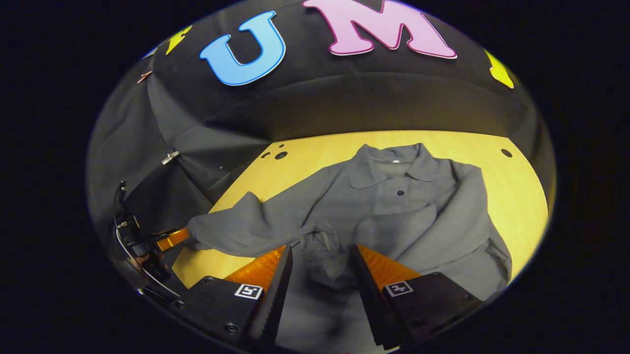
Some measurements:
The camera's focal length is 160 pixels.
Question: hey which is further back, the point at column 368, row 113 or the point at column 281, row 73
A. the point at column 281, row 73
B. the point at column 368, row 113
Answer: B. the point at column 368, row 113

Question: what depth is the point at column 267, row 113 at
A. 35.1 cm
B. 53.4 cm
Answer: B. 53.4 cm

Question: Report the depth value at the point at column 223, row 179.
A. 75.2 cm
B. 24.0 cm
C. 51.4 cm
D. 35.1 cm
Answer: A. 75.2 cm

